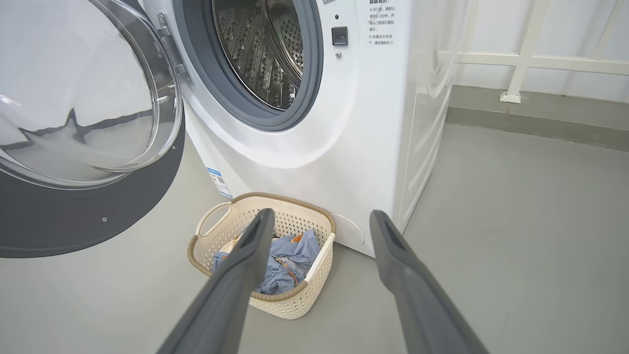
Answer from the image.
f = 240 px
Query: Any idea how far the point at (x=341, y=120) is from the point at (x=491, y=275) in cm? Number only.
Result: 44.9
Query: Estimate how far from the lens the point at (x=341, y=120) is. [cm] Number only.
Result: 37.7
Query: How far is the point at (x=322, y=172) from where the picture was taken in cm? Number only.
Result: 46.6
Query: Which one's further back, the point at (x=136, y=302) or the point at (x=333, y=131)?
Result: point at (x=136, y=302)
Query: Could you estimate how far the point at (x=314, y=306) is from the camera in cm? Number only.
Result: 49.3
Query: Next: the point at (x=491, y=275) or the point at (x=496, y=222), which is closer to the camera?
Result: point at (x=491, y=275)
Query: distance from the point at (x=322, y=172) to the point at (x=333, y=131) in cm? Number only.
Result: 9.4
